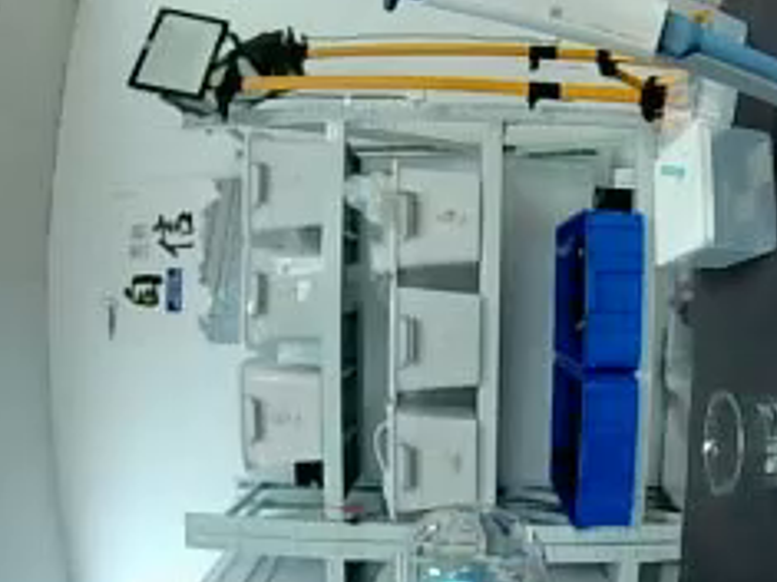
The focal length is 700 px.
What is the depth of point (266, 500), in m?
2.161
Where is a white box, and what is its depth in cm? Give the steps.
Pixel: (282, 395)
Edge pixels: (282, 365), (282, 467)
Size in pixels = 467 − 365 = 102 px
Physical size ≈ 28.2 cm
Depth = focal length × physical size ÷ size in pixels = 700 × 28.2 ÷ 102 = 193.5 cm
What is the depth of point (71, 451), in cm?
243.2
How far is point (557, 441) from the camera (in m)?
2.302
